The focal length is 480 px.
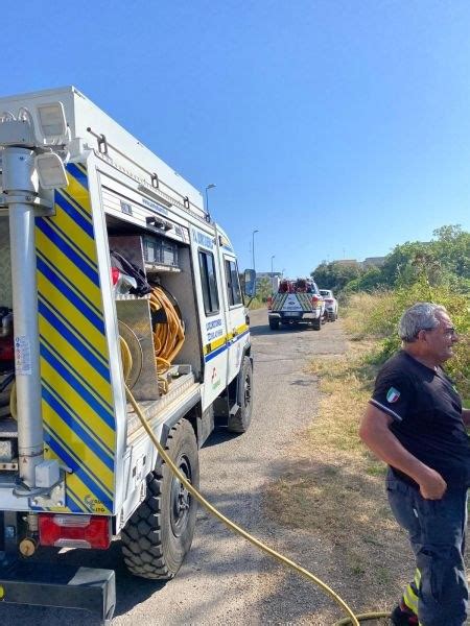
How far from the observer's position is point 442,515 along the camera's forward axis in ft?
7.41

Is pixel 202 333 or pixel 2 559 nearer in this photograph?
pixel 2 559

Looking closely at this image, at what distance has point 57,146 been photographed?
7.24ft

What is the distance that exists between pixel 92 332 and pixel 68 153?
84 centimetres

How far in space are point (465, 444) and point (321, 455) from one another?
3.21 metres

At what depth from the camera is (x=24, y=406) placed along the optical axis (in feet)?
6.93

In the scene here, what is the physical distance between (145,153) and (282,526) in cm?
332

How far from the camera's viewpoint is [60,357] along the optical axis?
2.25 m

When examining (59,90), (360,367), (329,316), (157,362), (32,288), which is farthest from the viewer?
(329,316)

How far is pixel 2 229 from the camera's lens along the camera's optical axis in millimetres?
3014

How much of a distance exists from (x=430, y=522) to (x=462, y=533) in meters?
0.19

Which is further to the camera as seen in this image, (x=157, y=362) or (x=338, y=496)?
(x=338, y=496)

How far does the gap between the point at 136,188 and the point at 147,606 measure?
8.42ft

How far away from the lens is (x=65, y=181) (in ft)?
6.73

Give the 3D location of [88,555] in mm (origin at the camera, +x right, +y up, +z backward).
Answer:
(-1056, -1748, -3420)

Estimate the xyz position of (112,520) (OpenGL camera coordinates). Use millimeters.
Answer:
(-584, -987, -2262)

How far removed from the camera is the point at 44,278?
7.43 ft

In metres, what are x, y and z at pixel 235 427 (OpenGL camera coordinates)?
(0.01, -1.51, -6.27)

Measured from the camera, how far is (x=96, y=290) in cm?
223

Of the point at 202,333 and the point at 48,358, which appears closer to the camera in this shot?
the point at 48,358

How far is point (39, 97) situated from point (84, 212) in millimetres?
1282

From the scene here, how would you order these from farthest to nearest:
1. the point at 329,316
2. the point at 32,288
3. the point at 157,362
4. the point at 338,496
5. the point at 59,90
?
the point at 329,316 > the point at 338,496 > the point at 157,362 > the point at 59,90 > the point at 32,288

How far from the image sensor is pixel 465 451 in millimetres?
2379
